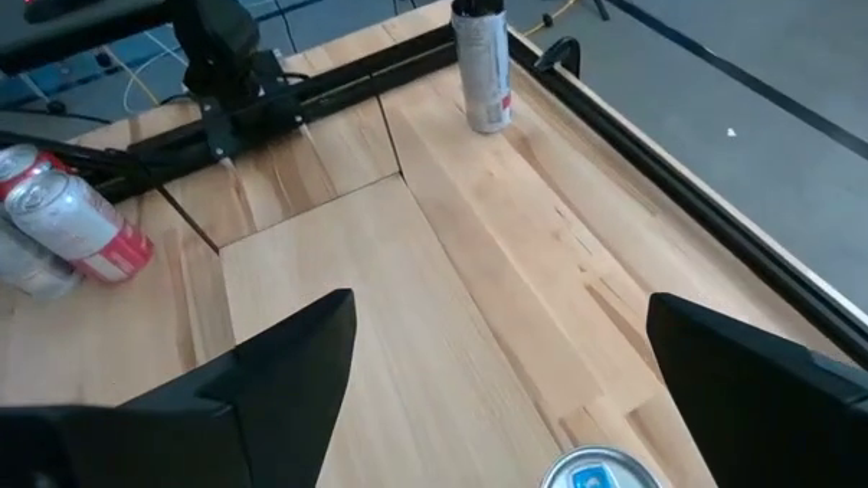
> Along the gripper's pointing direction, would the can at (481, 28) lie beyond a 0.7 metres advance? True or false?
False
> image from the wrist: is it up or down to get on the can at (481, 28)
up
